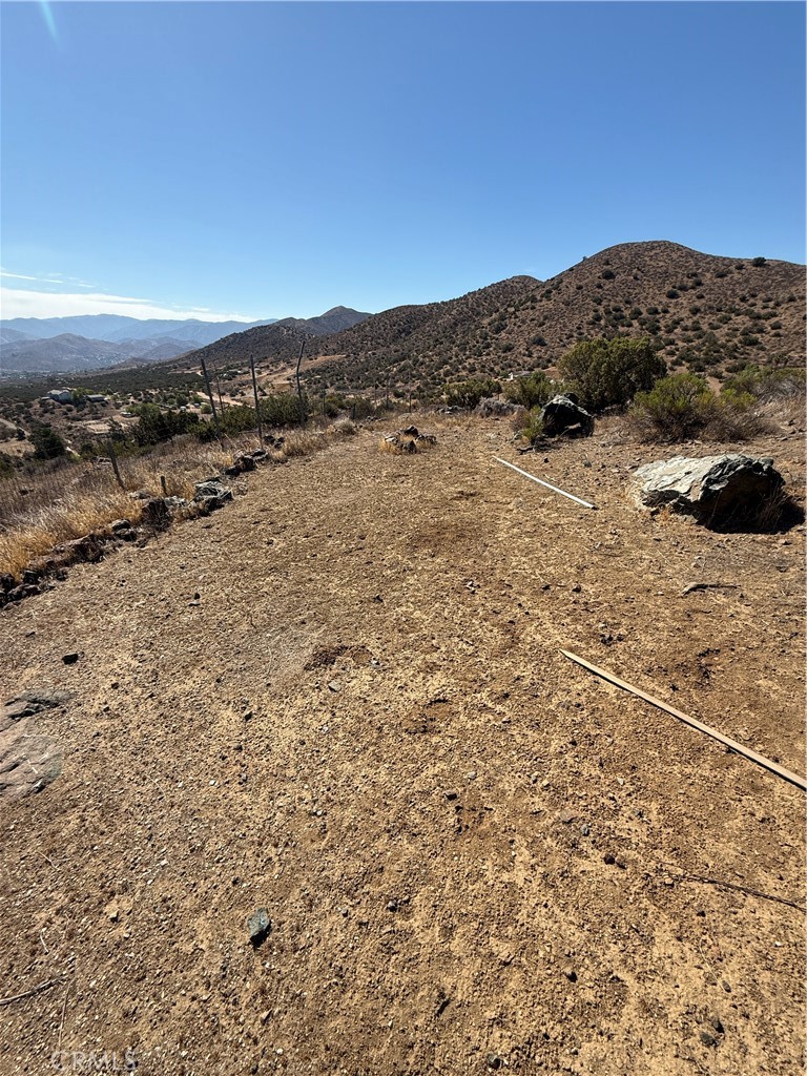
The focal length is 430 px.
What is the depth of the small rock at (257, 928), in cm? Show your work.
Endpoints: (257, 909), (259, 946)
Real size ≈ 10.4 cm
Apparent size = √((259 − 257)² + (946 − 909)²) = 37 px
Depth = focal length × real size ÷ apparent size = 430 × 10.4 ÷ 37 = 120.9 cm
